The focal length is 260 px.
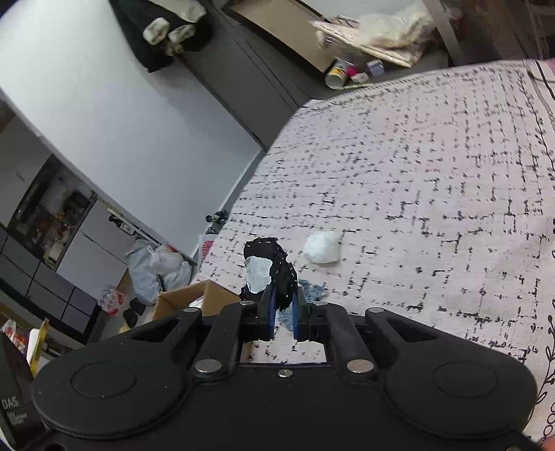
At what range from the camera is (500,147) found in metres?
0.231

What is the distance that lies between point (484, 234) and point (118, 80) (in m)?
1.615

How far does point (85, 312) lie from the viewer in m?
2.188

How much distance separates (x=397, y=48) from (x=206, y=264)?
763 mm

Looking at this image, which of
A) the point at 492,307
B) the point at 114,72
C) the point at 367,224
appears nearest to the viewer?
the point at 492,307

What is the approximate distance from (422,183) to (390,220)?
68 mm

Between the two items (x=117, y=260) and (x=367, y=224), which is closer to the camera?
(x=367, y=224)

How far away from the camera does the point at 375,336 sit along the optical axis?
75mm

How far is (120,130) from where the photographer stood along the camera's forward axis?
1107 millimetres

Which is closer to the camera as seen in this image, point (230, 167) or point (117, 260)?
point (230, 167)

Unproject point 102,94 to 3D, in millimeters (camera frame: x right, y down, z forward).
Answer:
(-975, -720, 985)

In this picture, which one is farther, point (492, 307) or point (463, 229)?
point (463, 229)

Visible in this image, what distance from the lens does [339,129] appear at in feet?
1.678

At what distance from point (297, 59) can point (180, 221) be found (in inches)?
42.18

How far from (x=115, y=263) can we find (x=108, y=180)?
138.0 centimetres

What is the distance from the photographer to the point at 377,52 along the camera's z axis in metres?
0.572

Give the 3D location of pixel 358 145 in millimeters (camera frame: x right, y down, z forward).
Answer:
(132, -150, 440)

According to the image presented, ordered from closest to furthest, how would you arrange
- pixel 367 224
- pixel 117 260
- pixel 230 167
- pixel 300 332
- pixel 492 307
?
pixel 300 332 → pixel 492 307 → pixel 367 224 → pixel 230 167 → pixel 117 260

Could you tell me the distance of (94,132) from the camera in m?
1.001

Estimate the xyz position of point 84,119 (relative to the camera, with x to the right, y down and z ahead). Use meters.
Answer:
(-1.034, -0.564, 0.945)

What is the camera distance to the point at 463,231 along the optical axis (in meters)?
0.222

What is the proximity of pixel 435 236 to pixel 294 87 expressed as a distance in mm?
1218

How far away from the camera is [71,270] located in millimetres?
1778
